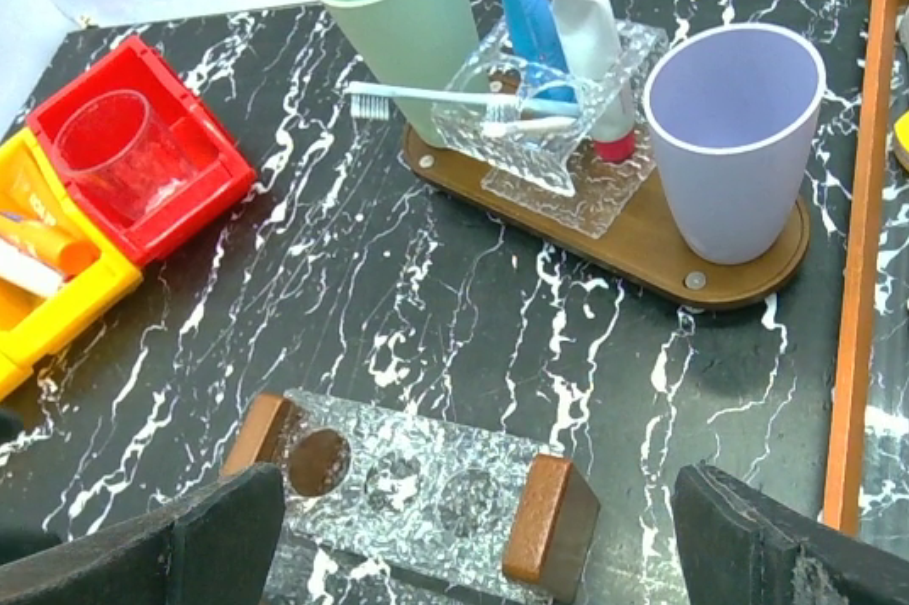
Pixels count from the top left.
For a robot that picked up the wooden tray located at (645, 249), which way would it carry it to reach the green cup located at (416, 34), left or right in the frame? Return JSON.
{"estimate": "left"}
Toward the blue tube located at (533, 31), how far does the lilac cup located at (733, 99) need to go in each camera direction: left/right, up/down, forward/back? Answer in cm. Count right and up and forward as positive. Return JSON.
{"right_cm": -9.9, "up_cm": 5.5, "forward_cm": 3.8}
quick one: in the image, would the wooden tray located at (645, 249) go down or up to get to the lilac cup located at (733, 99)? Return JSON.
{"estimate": "up"}
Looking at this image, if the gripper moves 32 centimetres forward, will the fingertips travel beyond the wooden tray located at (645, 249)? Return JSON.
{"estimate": true}
